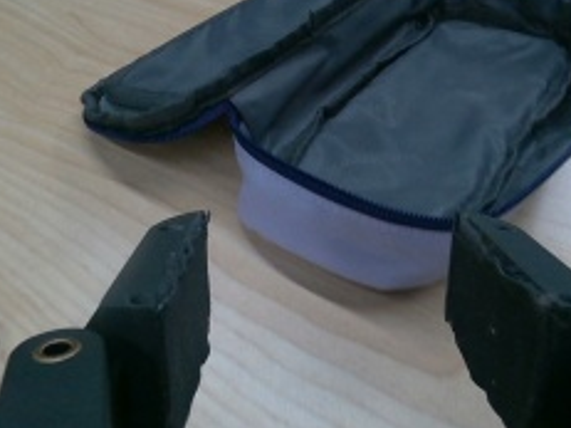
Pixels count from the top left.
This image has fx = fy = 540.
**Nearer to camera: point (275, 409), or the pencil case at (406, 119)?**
point (275, 409)

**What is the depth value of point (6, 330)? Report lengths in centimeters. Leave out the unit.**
20.7

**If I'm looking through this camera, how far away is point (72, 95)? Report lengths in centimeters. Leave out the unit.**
30.7

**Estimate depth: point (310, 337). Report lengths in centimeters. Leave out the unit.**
20.2

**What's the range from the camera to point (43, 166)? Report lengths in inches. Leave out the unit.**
10.6

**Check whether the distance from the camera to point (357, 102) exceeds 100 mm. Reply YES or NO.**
YES

